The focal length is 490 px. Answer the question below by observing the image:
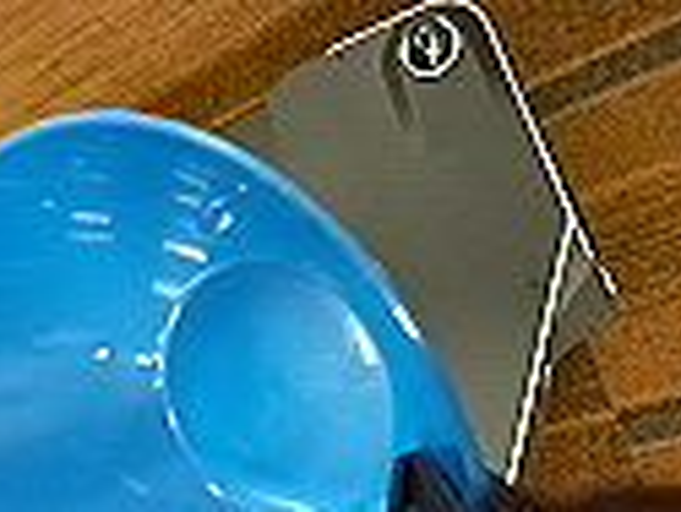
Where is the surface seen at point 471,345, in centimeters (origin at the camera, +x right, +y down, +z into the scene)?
(10.6, 7.3, 39.6)

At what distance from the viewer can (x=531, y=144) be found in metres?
0.411

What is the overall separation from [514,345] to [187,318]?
280 mm

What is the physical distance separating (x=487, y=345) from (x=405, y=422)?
0.859ft

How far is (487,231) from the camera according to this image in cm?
40.9

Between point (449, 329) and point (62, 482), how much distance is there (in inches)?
11.77

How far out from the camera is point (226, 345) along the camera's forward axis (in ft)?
0.597

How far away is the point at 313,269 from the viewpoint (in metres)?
0.162

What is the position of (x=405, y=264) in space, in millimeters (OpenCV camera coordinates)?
(58, 7, 432)

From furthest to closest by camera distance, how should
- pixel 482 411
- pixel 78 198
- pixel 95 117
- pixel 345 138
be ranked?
1. pixel 345 138
2. pixel 482 411
3. pixel 78 198
4. pixel 95 117

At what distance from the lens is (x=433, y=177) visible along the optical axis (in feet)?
1.431

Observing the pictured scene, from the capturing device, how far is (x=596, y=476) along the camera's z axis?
1.909ft

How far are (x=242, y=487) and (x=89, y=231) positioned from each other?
0.105m

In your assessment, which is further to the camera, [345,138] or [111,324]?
[345,138]

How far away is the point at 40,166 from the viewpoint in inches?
5.71

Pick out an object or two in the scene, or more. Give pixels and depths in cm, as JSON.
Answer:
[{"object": "glossy blue bowl", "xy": [149, 329], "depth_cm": 18.9}]

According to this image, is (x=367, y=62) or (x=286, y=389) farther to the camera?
(x=367, y=62)

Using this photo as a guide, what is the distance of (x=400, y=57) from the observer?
1.499 ft
